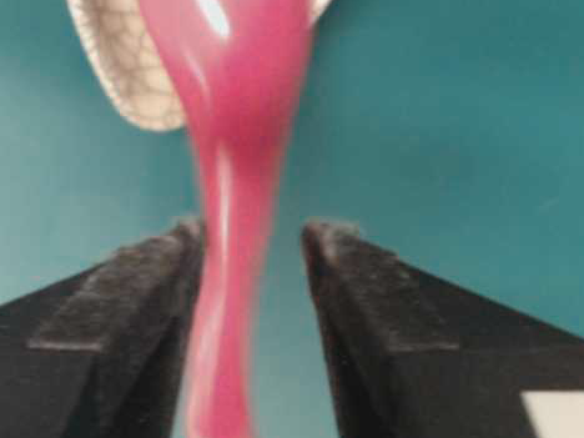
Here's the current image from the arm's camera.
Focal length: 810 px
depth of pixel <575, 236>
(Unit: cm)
28.5cm
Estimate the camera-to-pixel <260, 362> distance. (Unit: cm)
25.2cm
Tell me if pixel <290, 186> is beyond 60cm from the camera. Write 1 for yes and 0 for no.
0
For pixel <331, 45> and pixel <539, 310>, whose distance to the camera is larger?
Pixel <539, 310>
